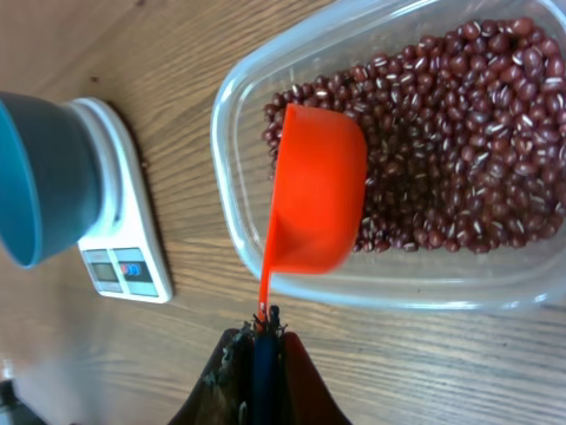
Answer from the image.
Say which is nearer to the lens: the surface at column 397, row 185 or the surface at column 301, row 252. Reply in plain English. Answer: The surface at column 301, row 252 is in front.
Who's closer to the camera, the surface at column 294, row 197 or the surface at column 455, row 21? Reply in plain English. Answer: The nearer one is the surface at column 294, row 197.
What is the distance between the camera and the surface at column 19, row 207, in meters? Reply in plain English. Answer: Roughly 0.410 m.
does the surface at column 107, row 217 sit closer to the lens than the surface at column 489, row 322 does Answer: No.
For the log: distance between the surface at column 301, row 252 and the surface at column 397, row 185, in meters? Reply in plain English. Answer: Roughly 0.081 m.
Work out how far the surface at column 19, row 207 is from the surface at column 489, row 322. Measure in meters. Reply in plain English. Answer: ~0.454 m
